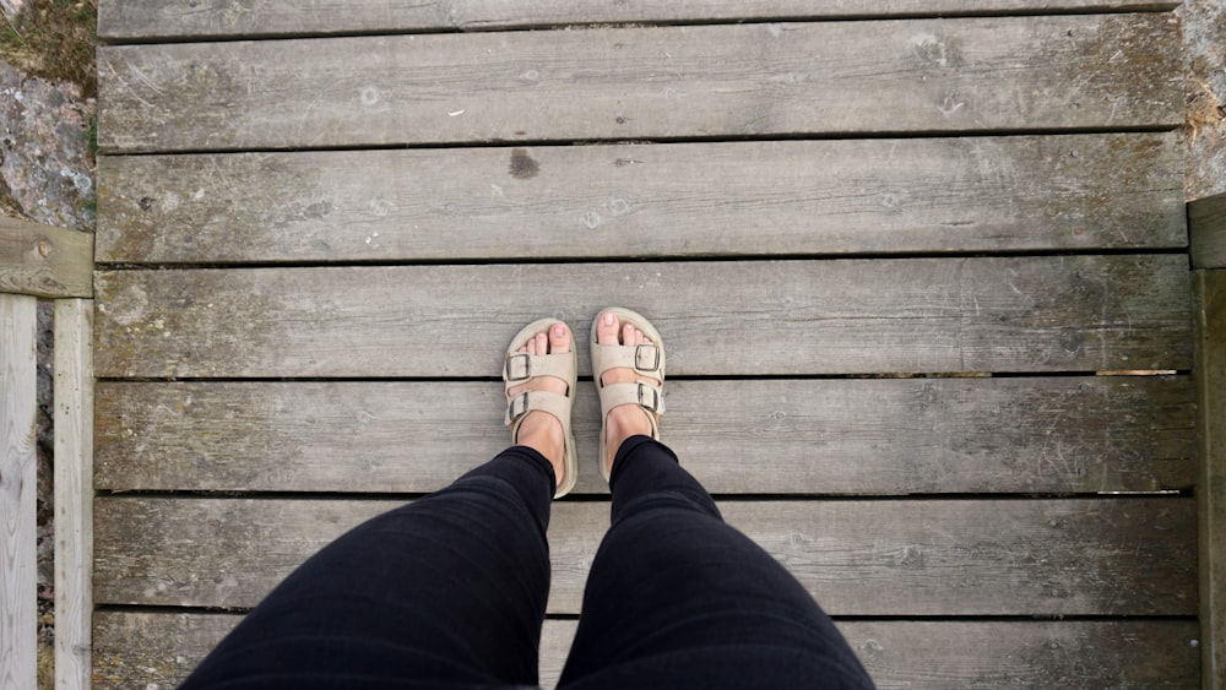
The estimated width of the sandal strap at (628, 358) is 3.1 cm.
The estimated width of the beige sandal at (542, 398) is 10.6 cm.
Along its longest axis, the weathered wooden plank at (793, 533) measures 158.8 cm.
